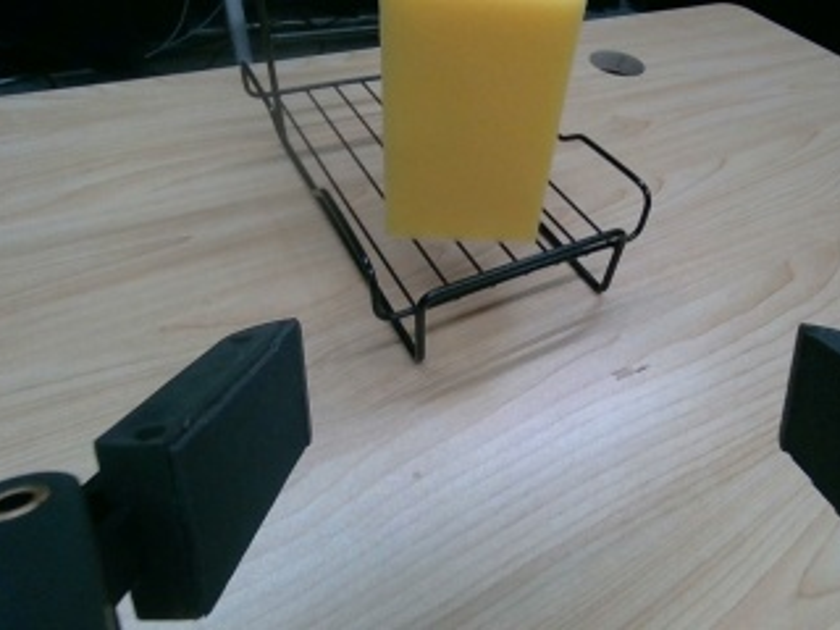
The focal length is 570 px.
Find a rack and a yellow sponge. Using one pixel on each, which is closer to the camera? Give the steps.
Rack: at (421, 274), depth: about 29.6 cm
Yellow sponge: at (473, 53), depth: about 19.8 cm
Depths: 19.8 < 29.6
Closer to the camera: yellow sponge
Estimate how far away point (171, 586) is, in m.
0.065
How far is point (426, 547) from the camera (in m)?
0.205
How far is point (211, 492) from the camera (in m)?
0.067
